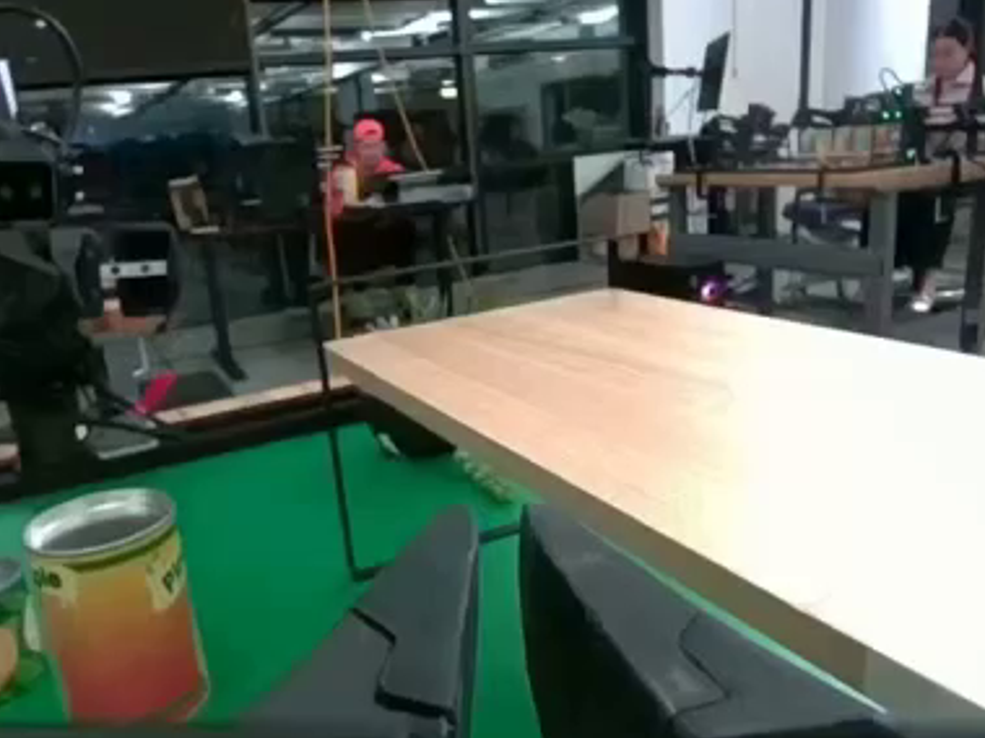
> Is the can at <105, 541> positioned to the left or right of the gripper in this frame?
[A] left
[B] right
[A]
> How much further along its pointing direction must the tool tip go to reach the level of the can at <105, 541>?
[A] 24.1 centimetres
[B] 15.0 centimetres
[A]
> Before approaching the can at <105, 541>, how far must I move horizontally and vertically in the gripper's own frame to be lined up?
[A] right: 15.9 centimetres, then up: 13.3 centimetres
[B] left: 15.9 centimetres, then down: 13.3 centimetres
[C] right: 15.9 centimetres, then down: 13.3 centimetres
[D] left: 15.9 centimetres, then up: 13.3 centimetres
[B]
